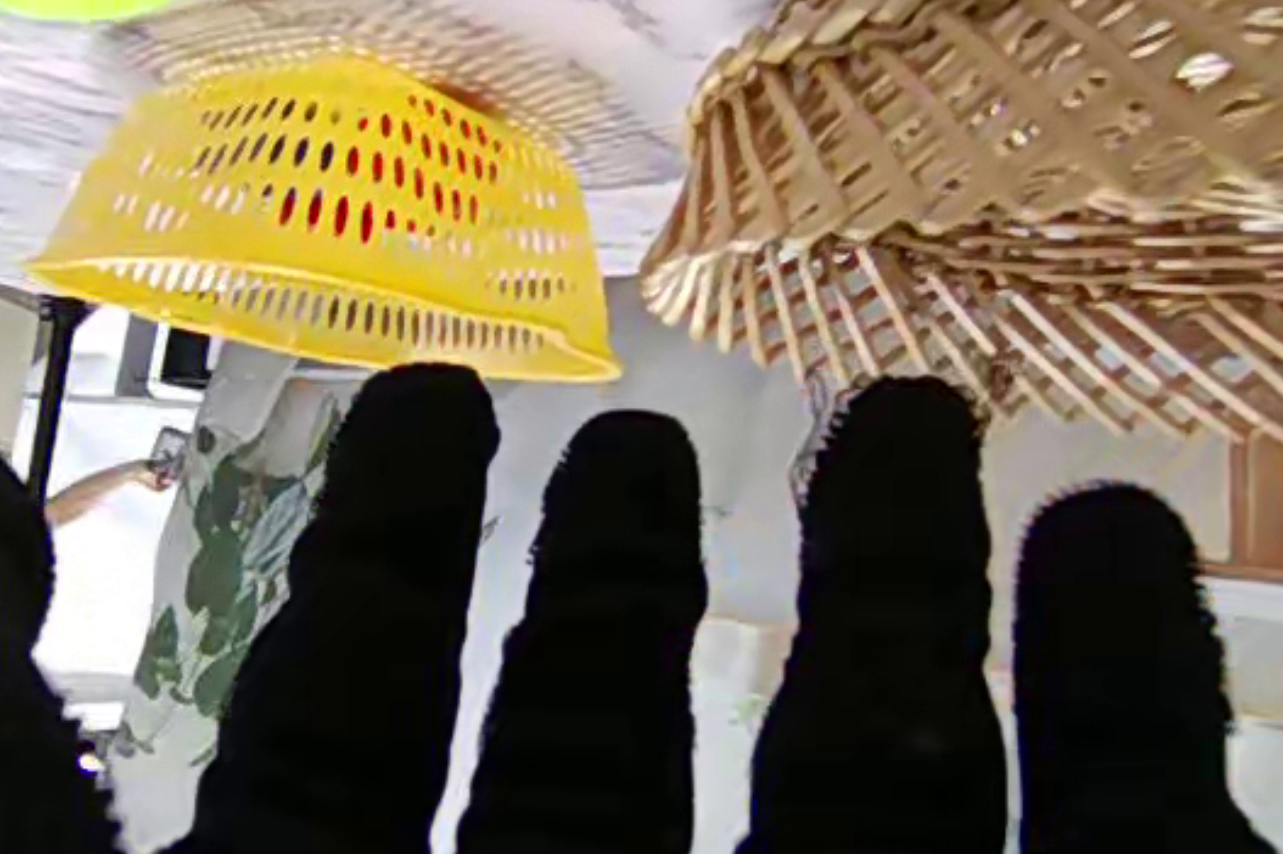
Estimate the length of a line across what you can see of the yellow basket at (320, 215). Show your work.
Real span ≈ 15.0 cm
Edge pixels: (104, 150), (598, 274)
Apparent span = √((598 - 104)² + (274 - 150)²) = 509 px
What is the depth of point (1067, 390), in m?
0.37
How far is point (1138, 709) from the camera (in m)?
0.11
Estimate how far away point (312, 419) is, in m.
1.11
